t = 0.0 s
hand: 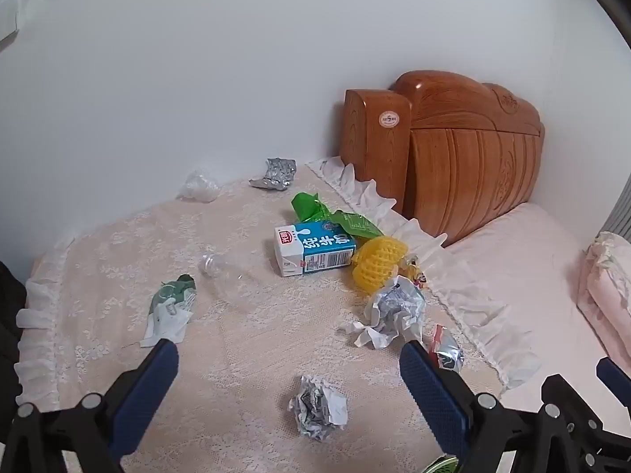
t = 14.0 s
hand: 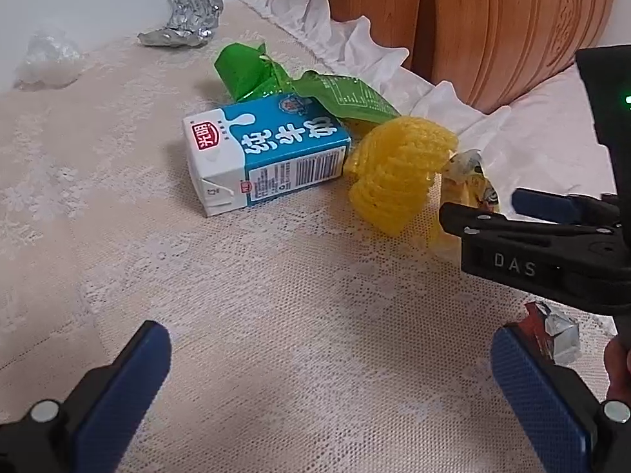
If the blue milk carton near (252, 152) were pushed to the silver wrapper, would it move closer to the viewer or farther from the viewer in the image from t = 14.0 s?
Farther
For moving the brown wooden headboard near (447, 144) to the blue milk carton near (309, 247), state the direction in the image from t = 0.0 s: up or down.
Down
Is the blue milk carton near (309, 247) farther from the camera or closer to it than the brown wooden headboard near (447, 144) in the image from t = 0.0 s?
Closer
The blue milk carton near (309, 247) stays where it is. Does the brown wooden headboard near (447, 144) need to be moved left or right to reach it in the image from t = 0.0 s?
Left
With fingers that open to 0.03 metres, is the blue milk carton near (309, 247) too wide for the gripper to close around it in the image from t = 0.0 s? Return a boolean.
True
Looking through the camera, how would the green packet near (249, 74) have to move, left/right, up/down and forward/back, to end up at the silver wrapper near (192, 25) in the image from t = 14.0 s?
0.091 metres left, 0.105 metres up, 0.094 metres forward
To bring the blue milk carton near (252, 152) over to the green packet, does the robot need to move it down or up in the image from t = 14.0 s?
Up
